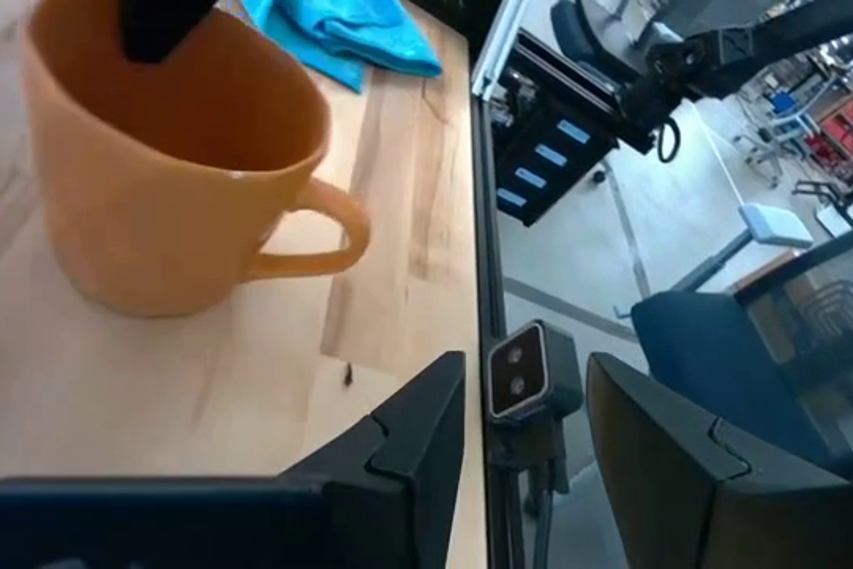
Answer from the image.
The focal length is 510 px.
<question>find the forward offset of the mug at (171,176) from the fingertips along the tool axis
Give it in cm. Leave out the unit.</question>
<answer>4.1</answer>
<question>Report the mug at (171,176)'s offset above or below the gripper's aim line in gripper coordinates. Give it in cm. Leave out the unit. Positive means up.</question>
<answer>3.7</answer>
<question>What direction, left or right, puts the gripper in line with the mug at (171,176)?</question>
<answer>left</answer>
